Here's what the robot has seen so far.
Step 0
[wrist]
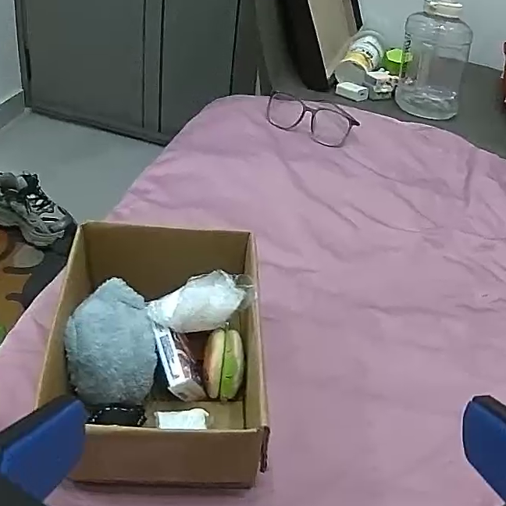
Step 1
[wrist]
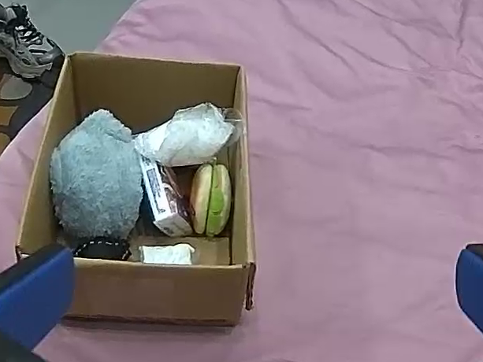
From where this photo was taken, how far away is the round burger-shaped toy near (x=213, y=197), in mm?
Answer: 462
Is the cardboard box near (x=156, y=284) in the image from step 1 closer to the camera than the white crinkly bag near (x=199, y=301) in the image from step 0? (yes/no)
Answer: Yes
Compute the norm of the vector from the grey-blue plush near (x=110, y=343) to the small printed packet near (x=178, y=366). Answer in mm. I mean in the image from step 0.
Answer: 58
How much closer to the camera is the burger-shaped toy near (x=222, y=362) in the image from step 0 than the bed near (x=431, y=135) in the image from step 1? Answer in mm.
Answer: 140
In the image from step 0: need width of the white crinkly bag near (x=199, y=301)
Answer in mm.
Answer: 45
